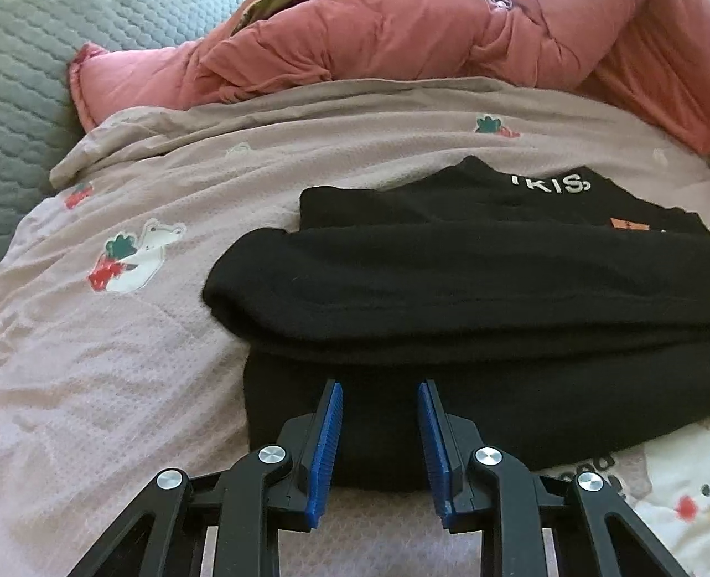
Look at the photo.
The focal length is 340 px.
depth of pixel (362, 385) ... 128 mm.
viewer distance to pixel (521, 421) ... 111 mm.
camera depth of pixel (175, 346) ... 179 mm.
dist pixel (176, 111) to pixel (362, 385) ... 548 mm.
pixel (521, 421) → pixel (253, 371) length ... 114 mm.
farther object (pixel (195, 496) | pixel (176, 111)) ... Pixel (176, 111).
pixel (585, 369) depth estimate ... 120 mm.
